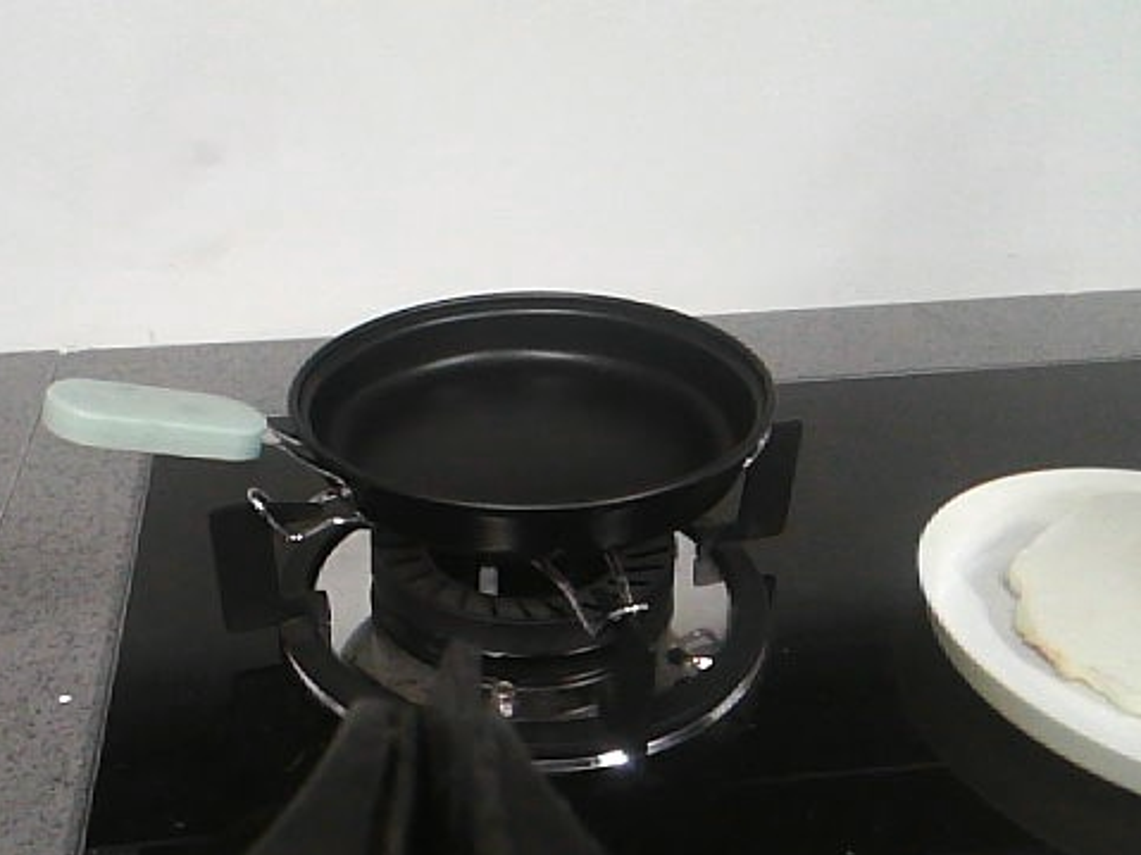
> Say the pale green handle at pixel (153, 420) is blown leftward. Does it drift toward the edge or the middle of the image?
the edge
> If someone accidentally deleted half the image and the part of the plate at pixel (970, 572) vanished, which half went, right or left?
right
